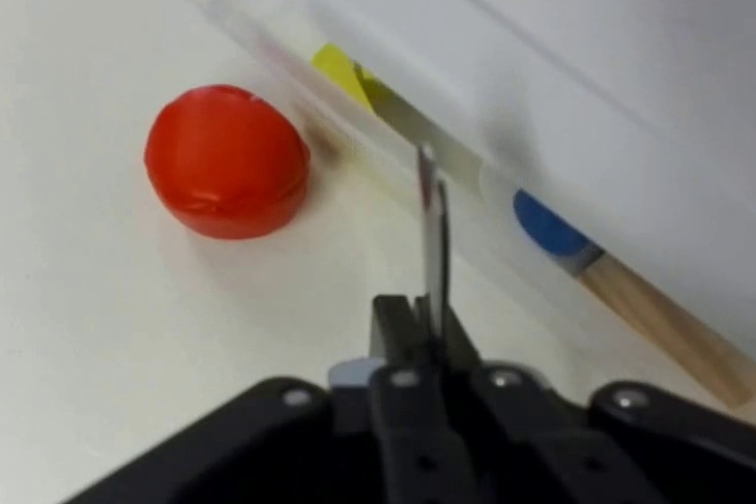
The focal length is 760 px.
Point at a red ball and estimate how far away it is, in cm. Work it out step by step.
Location: (225, 158)
Edge pixels: (166, 104), (287, 224)
Apparent size = sqrt((287 - 166)**2 + (224 - 104)**2) = 170 px
Physical size ~ 6.1 cm
Distance = focal length * physical size / apparent size = 760 * 6.1 / 170 = 27.3 cm
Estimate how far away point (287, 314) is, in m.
0.292
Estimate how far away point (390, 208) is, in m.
0.296
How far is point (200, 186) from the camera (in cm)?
25.9
